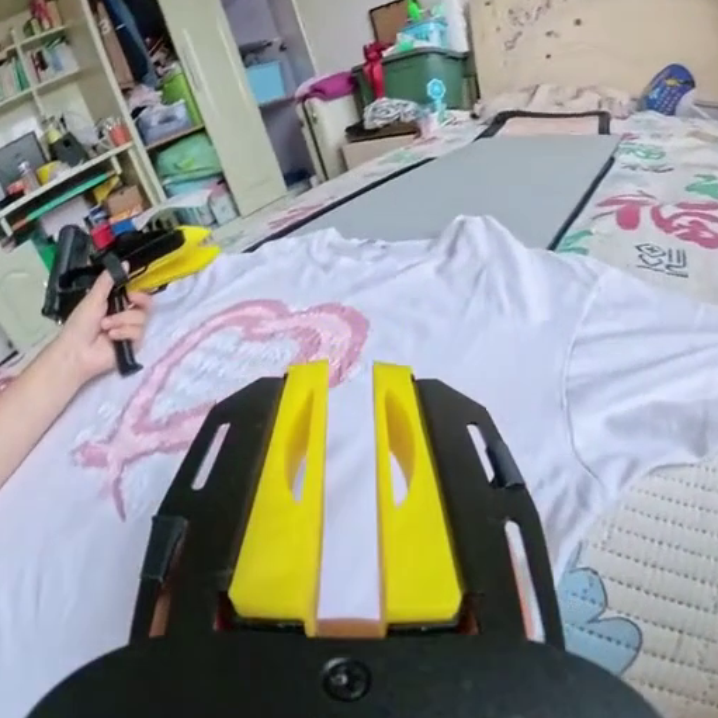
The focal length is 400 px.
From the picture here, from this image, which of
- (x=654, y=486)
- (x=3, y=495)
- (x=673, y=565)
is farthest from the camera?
(x=3, y=495)

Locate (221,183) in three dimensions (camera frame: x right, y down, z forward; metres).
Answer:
(-1.397, -1.801, 3.719)

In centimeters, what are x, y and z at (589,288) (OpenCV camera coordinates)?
(31.9, -10.0, 49.6)

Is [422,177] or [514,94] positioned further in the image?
[514,94]

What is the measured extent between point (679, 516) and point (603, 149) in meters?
1.401

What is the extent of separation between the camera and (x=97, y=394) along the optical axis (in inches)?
24.52

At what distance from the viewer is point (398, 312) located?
55.5 centimetres

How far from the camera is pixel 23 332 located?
2740mm

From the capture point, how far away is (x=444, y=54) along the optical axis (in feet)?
8.056

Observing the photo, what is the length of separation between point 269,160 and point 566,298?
4123mm

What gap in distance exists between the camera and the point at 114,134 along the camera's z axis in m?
2.831

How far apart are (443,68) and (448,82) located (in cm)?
11.8

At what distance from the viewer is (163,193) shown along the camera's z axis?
3228 mm

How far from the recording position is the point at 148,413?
1.735 feet

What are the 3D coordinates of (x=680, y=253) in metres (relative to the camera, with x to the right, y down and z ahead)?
(0.535, -0.181, 0.525)

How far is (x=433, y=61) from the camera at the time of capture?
2416mm

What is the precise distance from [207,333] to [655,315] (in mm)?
699

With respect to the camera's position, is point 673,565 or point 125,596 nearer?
point 673,565

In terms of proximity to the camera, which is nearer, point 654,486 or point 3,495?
point 654,486

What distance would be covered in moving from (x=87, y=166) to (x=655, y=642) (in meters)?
4.158

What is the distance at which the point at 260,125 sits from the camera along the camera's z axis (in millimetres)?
3654

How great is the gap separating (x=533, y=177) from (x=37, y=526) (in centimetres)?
130.3

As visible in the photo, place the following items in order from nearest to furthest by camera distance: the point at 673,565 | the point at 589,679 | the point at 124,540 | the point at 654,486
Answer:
the point at 589,679 < the point at 673,565 < the point at 654,486 < the point at 124,540
